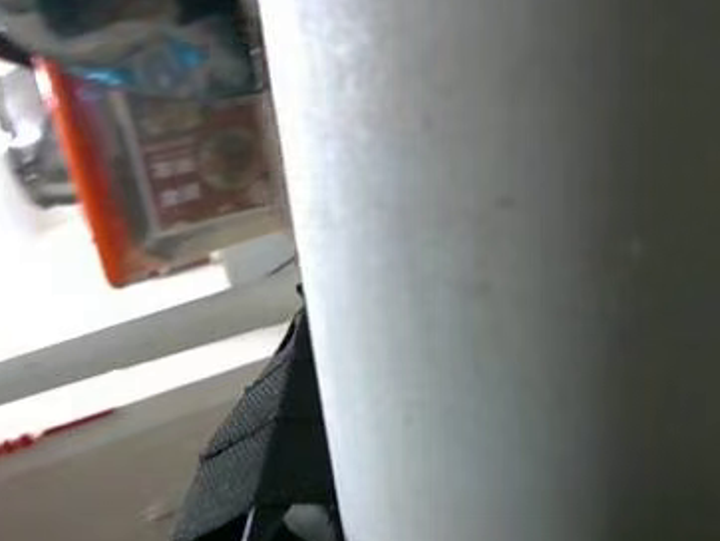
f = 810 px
How far into the scene is the point at <205, 325>, counting from the camera? [cm] Use a full sentence. The distance from the camera to the point at <205, 325> comes out to 56.7 cm.
How much further away from here is the point at <120, 144> than the point at <329, 347>? [cm] Use a full sentence. The depth gap between the point at <329, 347> and the farther point at <120, 144> is 108.1 cm.
Work out how far the point at <460, 54> is from the camera's viewpoint. [cm] Use a full sentence. The point at <460, 54> sits 4.8 cm from the camera.
How far is the point at <603, 22> from me, looking through this camera? [cm] Use a full sentence. The distance from the camera to the point at <603, 22> is 4.5 cm.
What's the camera depth reading for the point at <428, 126>? [cm] Use a full sentence. The estimated depth of the point at <428, 126> from the camera is 5.0 cm.
Could you estimate how far the point at <569, 136> is from the camera? [cm] Use a full sentence. The range from the camera to the point at <569, 136> is 4.8 cm.
